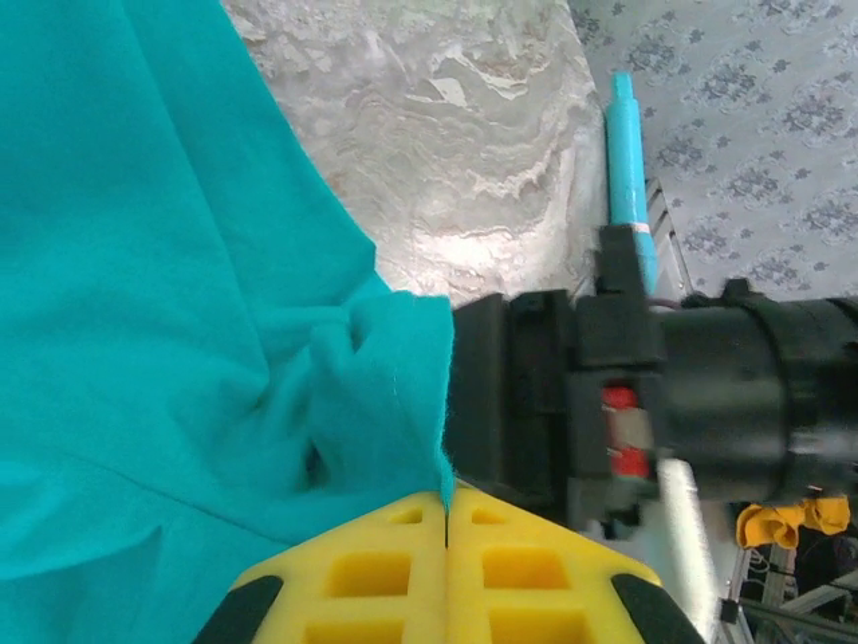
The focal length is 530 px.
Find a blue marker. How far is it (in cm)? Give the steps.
Position in the image: (626, 184)
Opposite edges: (608, 186), (643, 182)
Size in pixels = sqrt((643 - 608)^2 + (186 - 182)^2) = 35 px
True size: about 3.3 cm
Depth = focal length * true size / size in pixels = 530 * 3.3 / 35 = 50.0 cm
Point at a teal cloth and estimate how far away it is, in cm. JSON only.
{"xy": [204, 332], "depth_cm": 21.2}
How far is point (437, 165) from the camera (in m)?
0.357
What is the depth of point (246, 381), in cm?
21.6
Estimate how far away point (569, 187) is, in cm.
48.3
